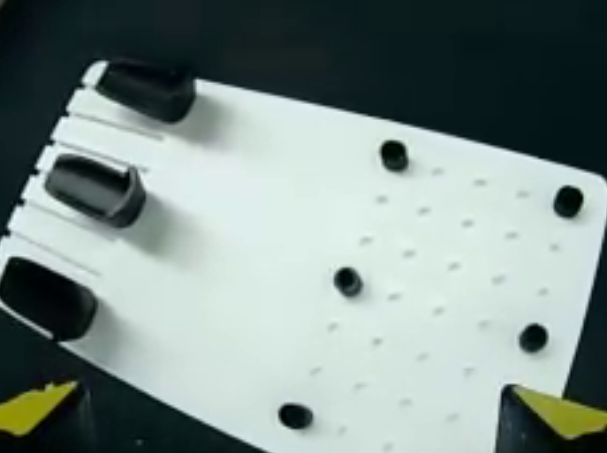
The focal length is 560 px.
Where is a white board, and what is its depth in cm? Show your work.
Pixel: (221, 319)
Edges: (240, 437), (347, 116)
Size in the image = √((347 - 240)² + (437 - 116)²) = 338 px
Physical size ≈ 15.6 cm
Distance from the camera = focal length · physical size / size in the image = 560 · 15.6 / 338 = 25.8 cm
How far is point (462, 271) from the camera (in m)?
0.225
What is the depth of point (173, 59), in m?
0.324
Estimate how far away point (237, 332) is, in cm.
24.0
